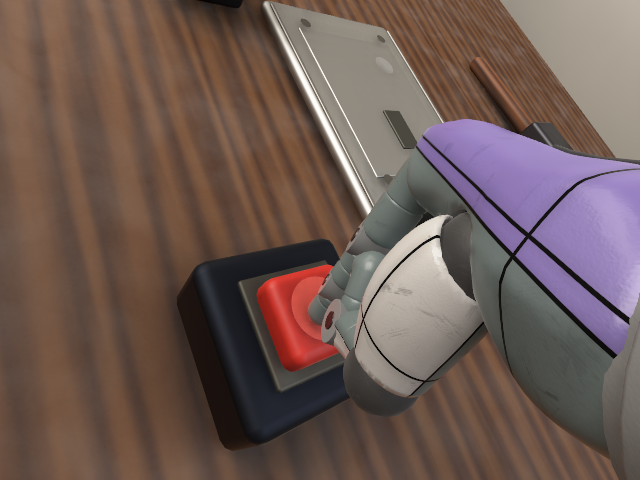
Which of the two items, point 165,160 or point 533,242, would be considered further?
point 165,160

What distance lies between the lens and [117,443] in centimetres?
18.5

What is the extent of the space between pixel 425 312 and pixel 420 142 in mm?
63

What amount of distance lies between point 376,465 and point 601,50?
116.3 cm

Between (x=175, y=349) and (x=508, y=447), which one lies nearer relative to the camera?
(x=175, y=349)

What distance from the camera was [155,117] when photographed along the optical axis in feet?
0.924

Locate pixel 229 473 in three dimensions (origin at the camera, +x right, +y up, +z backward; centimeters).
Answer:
(-4.6, -11.8, -20.2)

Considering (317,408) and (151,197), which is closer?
(317,408)

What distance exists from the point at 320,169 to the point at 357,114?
7.5 cm

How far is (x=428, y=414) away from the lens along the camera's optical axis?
27.8 centimetres

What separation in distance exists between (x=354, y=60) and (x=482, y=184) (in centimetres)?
37.7

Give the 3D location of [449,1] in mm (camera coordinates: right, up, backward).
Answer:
(233, 429, -718)

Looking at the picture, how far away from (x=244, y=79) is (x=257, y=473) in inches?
11.72

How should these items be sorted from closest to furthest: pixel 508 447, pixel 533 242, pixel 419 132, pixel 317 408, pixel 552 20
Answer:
pixel 533 242, pixel 317 408, pixel 508 447, pixel 419 132, pixel 552 20

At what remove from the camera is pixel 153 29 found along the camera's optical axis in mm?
321

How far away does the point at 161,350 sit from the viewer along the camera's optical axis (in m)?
0.213

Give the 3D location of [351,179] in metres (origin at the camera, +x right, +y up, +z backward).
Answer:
(0.027, 0.051, -0.337)

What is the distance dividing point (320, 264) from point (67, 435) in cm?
14.2

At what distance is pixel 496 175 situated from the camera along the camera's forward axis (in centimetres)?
8.3

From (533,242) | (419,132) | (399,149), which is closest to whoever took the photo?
(533,242)

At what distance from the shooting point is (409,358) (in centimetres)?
9.5

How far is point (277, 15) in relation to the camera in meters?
0.387

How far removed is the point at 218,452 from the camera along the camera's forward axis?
204 millimetres
